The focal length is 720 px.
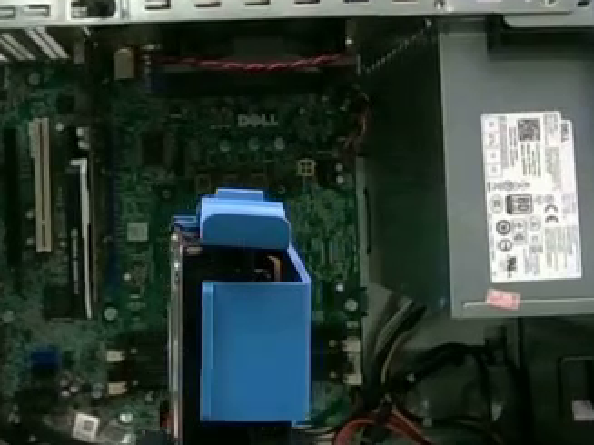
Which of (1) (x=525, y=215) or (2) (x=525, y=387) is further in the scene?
(2) (x=525, y=387)

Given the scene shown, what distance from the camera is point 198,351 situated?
13.7cm

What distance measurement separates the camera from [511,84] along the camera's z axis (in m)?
0.347

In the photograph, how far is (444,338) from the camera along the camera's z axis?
0.499 meters

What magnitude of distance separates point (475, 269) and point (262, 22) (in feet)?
0.488

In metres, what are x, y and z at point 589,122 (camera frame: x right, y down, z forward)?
(0.134, -0.047, 0.352)

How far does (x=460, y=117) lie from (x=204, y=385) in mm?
244

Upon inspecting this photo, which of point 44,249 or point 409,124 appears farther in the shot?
point 44,249

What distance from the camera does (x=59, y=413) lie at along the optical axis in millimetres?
449

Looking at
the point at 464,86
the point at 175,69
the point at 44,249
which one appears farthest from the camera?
the point at 44,249

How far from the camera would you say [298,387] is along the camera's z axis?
0.134 m

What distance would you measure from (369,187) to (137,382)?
0.644 feet

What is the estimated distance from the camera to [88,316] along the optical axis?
1.282 feet

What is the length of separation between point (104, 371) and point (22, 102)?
0.182 m

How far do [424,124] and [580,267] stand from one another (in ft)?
0.319

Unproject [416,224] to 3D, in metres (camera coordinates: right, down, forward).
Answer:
(0.061, 0.000, 0.390)

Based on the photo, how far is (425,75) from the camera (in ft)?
1.186

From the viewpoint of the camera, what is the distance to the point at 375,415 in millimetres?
459

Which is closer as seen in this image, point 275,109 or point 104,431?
point 104,431

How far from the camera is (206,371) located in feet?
0.427

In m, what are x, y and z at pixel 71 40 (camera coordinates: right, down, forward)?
(-0.126, -0.102, 0.384)

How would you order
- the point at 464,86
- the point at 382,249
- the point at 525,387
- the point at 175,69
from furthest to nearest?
the point at 525,387
the point at 382,249
the point at 464,86
the point at 175,69
